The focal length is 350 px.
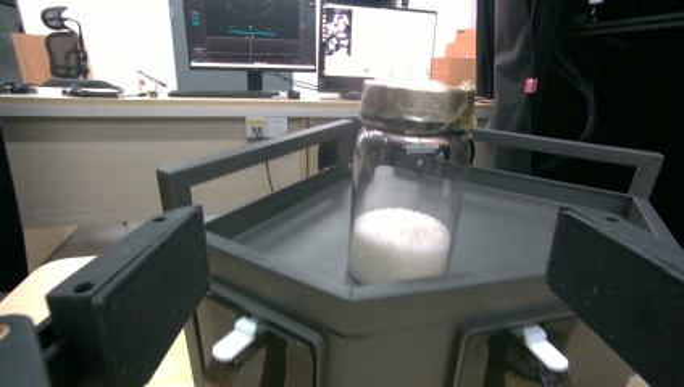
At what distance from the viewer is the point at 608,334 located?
0.077 metres

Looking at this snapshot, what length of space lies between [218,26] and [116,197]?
908 millimetres

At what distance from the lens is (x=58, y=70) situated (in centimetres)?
235.1

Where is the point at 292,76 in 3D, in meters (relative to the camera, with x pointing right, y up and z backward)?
(-0.267, 0.641, -1.907)

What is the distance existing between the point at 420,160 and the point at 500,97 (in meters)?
1.513

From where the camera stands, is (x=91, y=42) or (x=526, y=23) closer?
(x=526, y=23)

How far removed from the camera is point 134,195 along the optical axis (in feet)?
4.803

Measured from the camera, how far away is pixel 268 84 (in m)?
1.911

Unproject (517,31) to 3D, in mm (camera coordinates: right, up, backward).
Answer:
(697, 650, -1387)

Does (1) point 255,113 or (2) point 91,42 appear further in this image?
(2) point 91,42

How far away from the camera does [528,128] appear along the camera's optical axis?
144.5cm

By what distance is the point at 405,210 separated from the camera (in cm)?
20.0

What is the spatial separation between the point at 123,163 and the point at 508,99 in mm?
1612

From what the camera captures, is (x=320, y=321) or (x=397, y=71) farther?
(x=397, y=71)

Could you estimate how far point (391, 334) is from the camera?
0.160 m

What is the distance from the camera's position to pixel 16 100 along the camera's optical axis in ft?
4.035

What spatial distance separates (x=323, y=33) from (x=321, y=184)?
1.606m

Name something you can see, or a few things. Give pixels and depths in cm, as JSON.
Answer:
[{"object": "tray", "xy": [515, 234], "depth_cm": 30.1}]
